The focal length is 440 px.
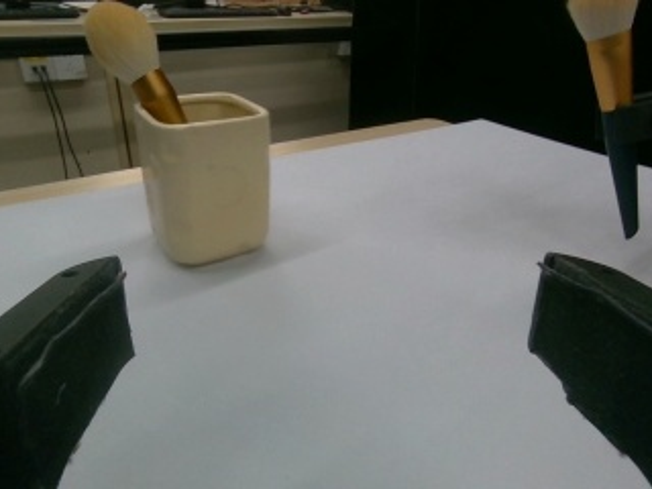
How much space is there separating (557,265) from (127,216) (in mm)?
375

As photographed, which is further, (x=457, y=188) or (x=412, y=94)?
(x=412, y=94)

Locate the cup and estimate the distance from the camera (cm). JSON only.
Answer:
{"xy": [204, 178], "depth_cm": 29.1}

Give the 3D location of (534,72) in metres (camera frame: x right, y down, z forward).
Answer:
(0.553, -0.460, 1.229)

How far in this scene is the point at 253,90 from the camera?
5.537ft

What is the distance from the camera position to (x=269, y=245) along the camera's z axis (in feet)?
1.193

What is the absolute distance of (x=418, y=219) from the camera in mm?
422

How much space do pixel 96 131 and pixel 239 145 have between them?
131.4 centimetres

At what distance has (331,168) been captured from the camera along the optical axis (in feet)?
1.711

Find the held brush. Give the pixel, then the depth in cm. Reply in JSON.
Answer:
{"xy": [618, 104], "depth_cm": 29.9}

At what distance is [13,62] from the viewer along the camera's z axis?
3.764 ft

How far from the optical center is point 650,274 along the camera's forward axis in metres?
0.365

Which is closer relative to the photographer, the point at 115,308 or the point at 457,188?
the point at 115,308

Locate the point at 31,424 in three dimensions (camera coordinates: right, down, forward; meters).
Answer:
(-0.041, 0.025, 0.057)

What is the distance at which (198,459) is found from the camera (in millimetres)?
198

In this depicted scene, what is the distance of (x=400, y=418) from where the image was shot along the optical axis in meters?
0.228

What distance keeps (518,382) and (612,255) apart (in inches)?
7.64

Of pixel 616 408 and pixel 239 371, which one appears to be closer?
pixel 616 408

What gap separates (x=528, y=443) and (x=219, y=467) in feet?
0.488
